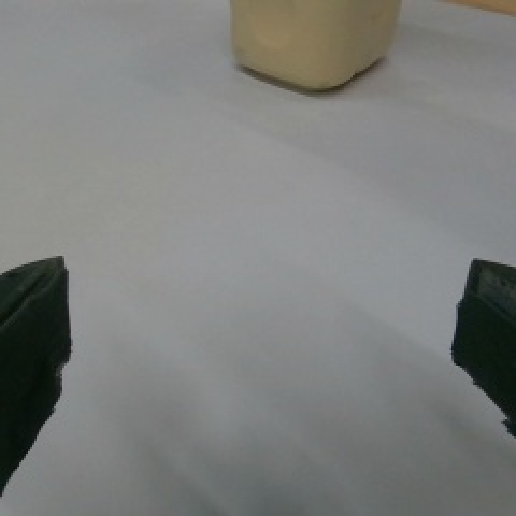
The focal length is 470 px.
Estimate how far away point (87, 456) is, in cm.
13.8
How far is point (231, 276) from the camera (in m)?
0.183
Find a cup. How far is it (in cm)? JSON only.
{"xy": [314, 37], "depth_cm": 24.7}
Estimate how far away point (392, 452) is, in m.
0.133
